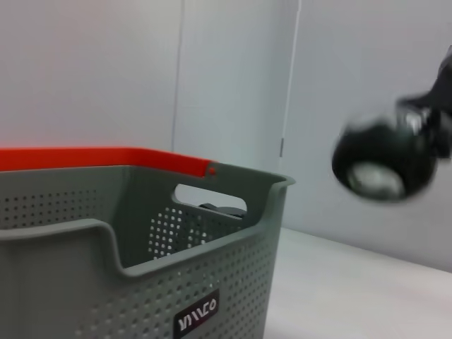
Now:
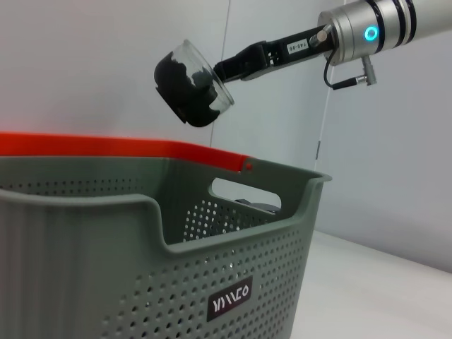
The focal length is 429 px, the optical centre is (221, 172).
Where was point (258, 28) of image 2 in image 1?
[216, 28]
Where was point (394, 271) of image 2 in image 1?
[361, 265]
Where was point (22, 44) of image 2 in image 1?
out of view
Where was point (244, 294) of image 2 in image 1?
[211, 309]
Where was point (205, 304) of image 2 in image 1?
[170, 324]
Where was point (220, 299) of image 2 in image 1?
[186, 316]
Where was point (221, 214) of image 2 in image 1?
[186, 220]
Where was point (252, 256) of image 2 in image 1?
[218, 268]
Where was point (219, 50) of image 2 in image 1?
[177, 52]
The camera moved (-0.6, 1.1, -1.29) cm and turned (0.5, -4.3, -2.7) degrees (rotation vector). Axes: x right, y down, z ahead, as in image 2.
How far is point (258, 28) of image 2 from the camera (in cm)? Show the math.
In image 1: (216, 28)
Lens distortion: small
Without the rotation = (216, 28) rotated by (-0.5, 4.3, 2.7) degrees = (255, 32)
Disparity in y = 32 - 28 = 4 px, too small to triangulate
Estimated depth ≈ 72.4 cm
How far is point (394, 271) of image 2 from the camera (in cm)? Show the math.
In image 1: (361, 265)
Lens distortion: small
Without the rotation = (361, 265) rotated by (-0.5, 4.3, 2.7) degrees = (393, 279)
Disparity in y = 279 - 271 = 8 px, too small to triangulate
Estimated depth ≈ 80.0 cm
